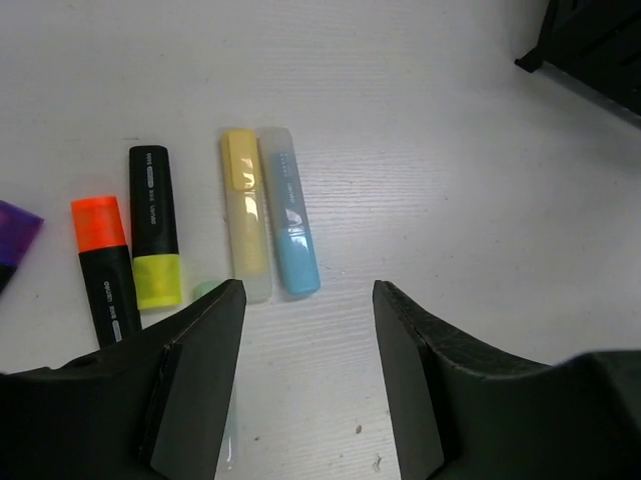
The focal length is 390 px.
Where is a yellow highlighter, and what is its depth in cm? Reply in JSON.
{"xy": [244, 215], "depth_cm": 26.1}
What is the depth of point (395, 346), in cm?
10.5
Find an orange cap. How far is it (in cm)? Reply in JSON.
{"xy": [97, 223], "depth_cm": 23.4}
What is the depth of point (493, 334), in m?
0.31
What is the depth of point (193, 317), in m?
0.10
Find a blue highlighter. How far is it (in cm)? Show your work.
Location: (288, 226)
Opposite edges: (270, 215), (305, 208)
Size in the image = sqrt((305 - 270)^2 + (215 - 208)^2) = 36 px
True size: about 2.5 cm
Depth = focal length * true size / size in the image = 390 * 2.5 / 36 = 27.1 cm
